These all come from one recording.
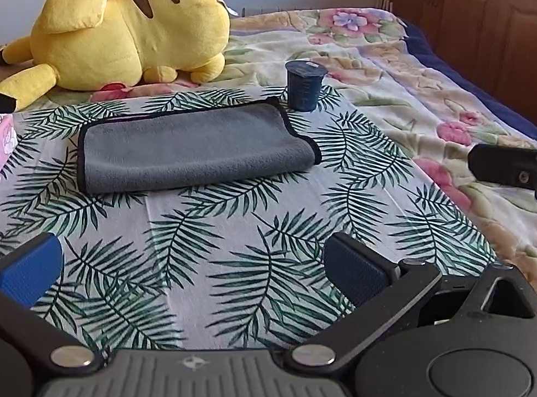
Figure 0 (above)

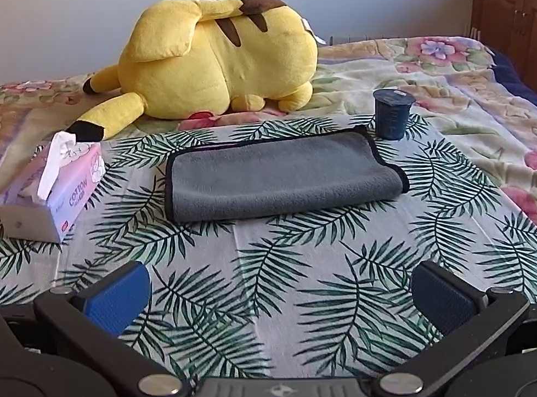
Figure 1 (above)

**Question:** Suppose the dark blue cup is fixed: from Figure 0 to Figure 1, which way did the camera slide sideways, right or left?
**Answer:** left

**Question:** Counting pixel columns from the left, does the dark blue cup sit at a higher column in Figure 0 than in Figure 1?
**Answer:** no

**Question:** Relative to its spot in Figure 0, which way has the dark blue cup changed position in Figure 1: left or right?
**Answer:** right

